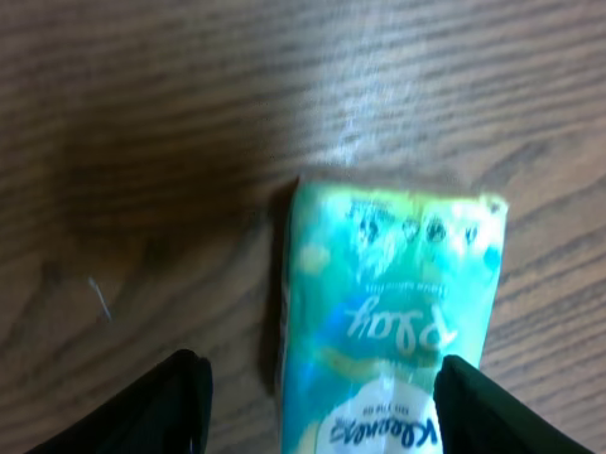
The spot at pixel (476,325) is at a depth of 10.0 cm.
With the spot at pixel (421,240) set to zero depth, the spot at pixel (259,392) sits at 3.8 cm.
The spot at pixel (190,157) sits 11.4 cm from the camera.
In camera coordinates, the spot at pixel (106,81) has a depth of 10.9 cm.
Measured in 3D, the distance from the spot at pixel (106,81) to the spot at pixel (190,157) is 2.8 cm.
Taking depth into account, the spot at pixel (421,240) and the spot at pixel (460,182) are 3.8 cm apart.
